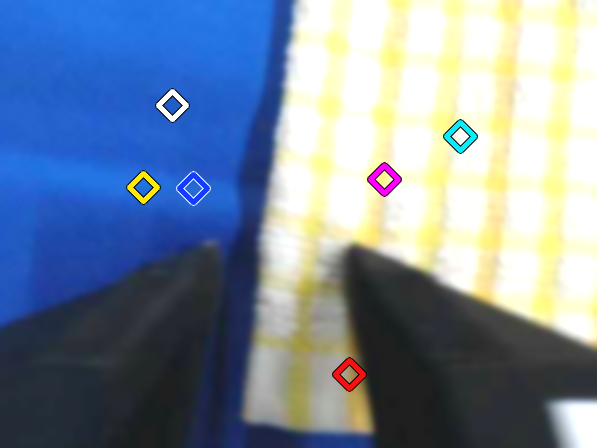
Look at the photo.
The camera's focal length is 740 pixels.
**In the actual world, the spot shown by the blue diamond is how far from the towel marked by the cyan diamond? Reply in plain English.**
I'd say 60 millimeters.

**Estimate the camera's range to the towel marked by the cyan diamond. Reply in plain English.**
It's roughly 165 millimeters from the lens.

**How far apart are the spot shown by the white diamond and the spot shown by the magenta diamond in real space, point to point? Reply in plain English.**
That's roughly 49 millimeters.

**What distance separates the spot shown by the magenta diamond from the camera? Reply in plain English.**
Looks like 162 millimeters.

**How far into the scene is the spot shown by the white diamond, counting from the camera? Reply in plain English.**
It's 159 millimeters away.

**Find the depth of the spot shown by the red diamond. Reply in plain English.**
Approximately 157 millimeters.

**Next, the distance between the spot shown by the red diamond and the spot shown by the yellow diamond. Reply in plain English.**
Estimated: 60 millimeters.

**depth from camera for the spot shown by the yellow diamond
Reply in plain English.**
Looks like 157 millimeters.

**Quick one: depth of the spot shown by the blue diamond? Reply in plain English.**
Around 158 millimeters.

